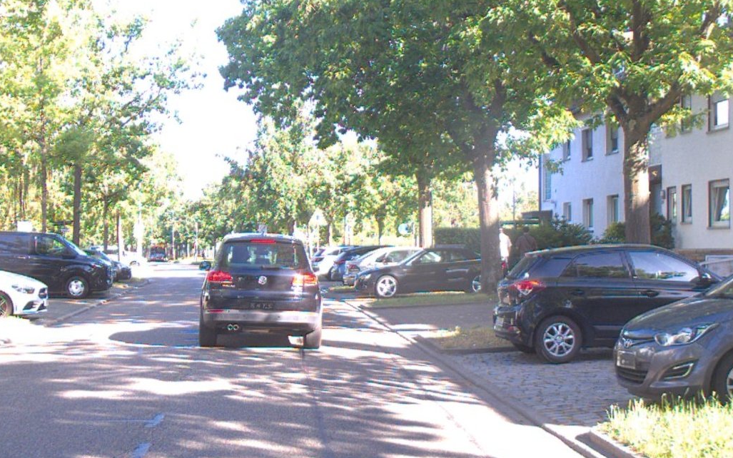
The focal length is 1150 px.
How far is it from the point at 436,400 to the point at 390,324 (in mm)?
11424

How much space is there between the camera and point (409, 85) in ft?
91.6

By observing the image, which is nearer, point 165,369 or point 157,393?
point 157,393

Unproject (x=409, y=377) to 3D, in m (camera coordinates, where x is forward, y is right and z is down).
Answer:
(13.69, 0.50, 1.67)

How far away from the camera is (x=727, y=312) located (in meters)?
10.3

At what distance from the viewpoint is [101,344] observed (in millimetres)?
17482

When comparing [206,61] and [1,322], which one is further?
[206,61]

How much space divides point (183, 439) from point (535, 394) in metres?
4.71

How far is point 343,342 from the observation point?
1837 cm

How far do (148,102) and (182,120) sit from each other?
92.4 inches

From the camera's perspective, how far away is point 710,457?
786 cm

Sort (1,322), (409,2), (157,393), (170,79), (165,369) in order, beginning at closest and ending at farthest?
(157,393) → (165,369) → (409,2) → (1,322) → (170,79)

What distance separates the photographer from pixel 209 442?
872cm

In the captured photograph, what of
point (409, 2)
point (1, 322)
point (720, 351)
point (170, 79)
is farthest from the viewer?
point (170, 79)

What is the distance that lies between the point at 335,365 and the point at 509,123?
1968cm

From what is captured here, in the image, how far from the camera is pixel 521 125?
96.6ft

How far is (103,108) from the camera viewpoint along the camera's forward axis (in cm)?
4558

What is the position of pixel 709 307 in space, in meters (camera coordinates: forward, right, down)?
(10.50, 3.07, 0.67)

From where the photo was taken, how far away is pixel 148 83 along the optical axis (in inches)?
1770

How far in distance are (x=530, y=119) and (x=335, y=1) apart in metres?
13.9

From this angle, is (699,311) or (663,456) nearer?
(663,456)

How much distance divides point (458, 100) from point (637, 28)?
550 inches

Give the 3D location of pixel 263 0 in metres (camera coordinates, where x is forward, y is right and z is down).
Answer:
(34.03, -3.04, -6.45)
